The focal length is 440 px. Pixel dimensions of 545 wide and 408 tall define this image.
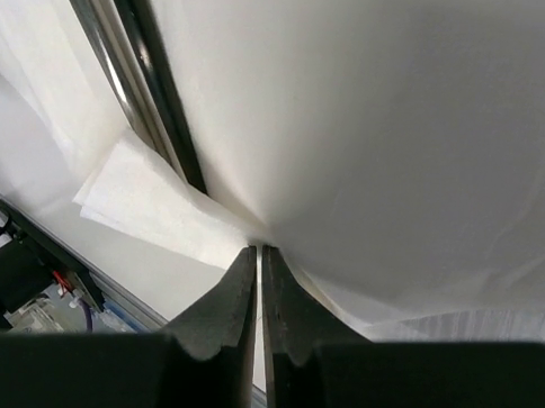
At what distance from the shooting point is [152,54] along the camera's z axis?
126mm

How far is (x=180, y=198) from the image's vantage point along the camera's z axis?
0.507 feet

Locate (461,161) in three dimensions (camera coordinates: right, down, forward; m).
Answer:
(0.035, -0.008, 0.083)

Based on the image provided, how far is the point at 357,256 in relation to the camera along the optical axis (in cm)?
12.0

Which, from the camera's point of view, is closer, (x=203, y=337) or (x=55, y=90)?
(x=203, y=337)

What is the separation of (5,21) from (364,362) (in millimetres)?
216

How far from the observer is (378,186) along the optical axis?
0.327ft

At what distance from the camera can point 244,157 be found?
0.420ft

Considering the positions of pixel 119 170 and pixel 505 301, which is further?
pixel 119 170

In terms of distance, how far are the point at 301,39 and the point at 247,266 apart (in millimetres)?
62

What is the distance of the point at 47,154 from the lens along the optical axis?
260mm

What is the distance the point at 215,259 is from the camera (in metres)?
0.172

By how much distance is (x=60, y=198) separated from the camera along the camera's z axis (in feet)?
0.994

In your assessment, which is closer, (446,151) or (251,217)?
(446,151)

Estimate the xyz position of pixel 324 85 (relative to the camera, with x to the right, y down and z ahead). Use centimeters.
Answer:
(1.1, -2.5, 9.4)

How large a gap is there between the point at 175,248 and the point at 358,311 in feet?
0.267

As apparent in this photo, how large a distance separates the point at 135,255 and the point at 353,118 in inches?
8.22
